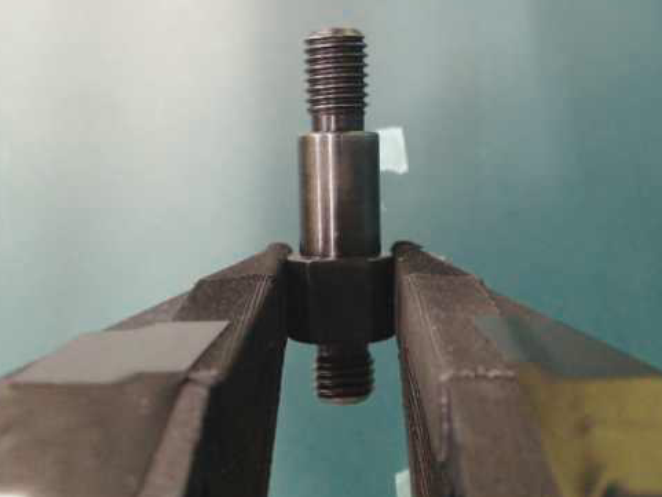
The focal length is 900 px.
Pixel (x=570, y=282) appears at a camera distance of 21.8 cm.
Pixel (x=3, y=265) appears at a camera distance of 23.8 cm.
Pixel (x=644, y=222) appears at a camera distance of 22.0 cm.
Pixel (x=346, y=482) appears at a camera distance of 21.0 cm.
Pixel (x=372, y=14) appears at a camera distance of 24.4 cm.
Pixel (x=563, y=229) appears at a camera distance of 22.2 cm.
